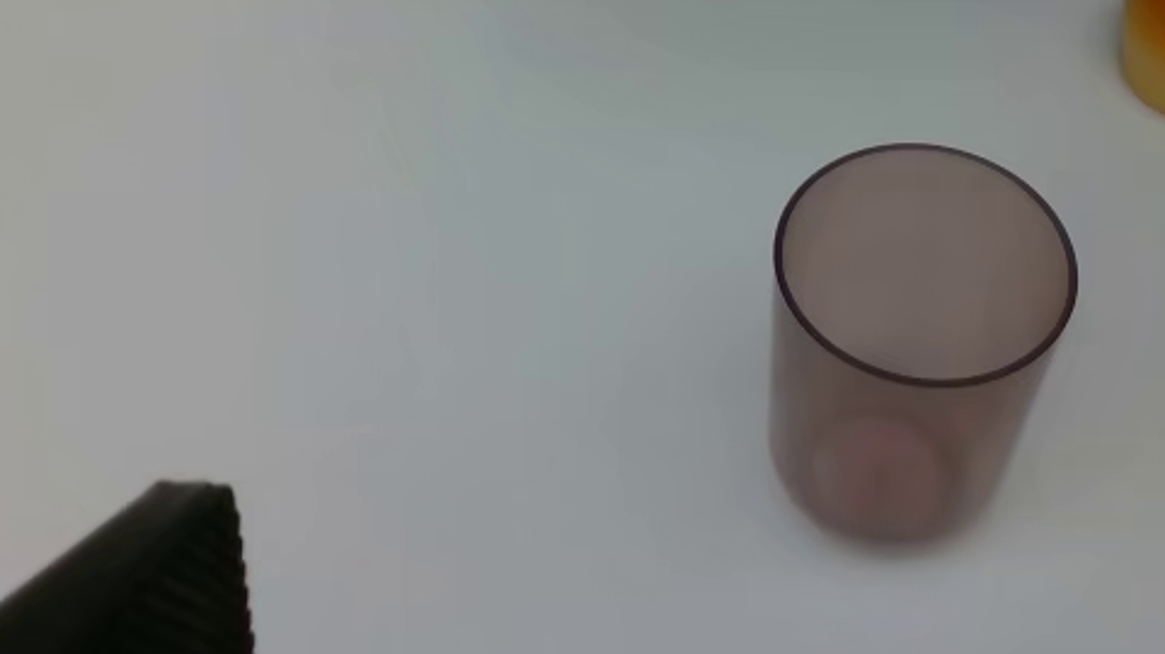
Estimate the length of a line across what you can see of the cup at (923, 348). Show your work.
Real span ≈ 10.3 cm
Endpoints: (920, 544), (927, 147)
Span in pixels = √((927 - 920)² + (544 - 147)²) = 397 px
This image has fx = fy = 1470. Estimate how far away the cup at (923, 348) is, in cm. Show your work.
Distance = focal length × real span / span in pixels = 1470 × 10.3 / 397 = 38.1 cm
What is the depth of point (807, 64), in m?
0.505
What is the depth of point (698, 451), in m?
0.409
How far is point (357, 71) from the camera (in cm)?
50.2
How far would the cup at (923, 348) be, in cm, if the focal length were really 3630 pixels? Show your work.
Distance = focal length × real span / span in pixels = 3630 × 10.3 / 397 = 94.2 cm
